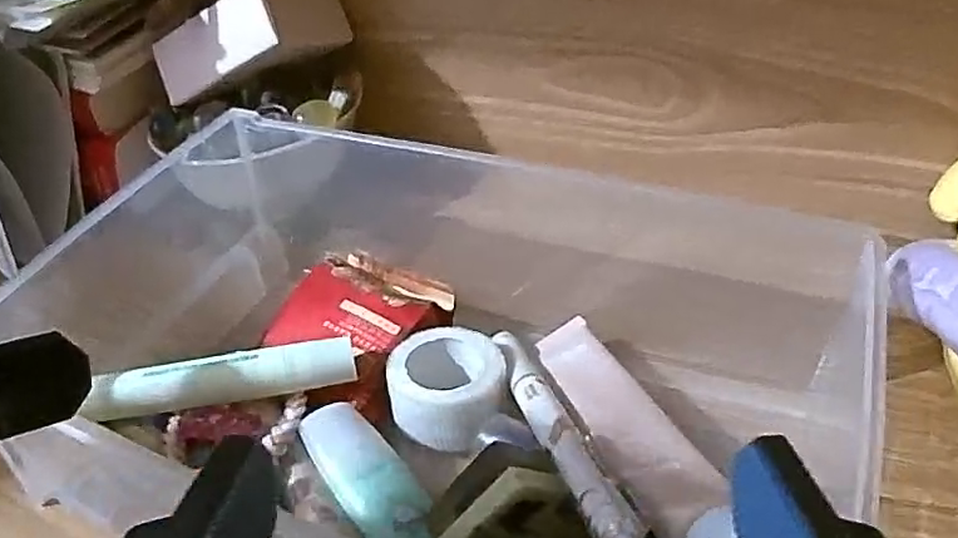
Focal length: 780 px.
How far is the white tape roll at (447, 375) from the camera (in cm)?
26.8
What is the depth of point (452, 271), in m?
0.307
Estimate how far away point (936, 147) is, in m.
0.313
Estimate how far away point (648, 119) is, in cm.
36.1
